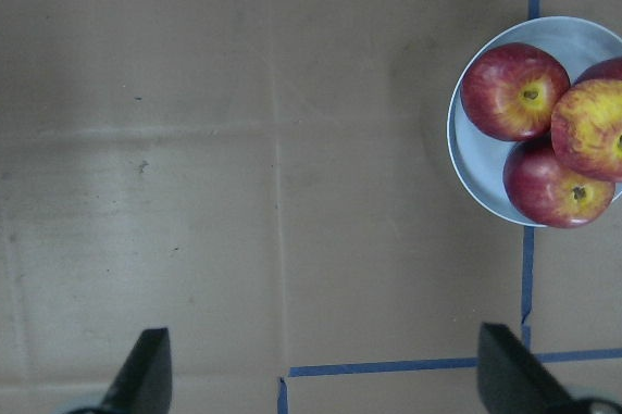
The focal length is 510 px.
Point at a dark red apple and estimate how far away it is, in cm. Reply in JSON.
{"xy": [514, 83], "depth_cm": 37.9}
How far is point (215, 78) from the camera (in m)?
0.447
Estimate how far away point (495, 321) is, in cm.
48.6
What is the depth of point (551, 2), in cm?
44.2
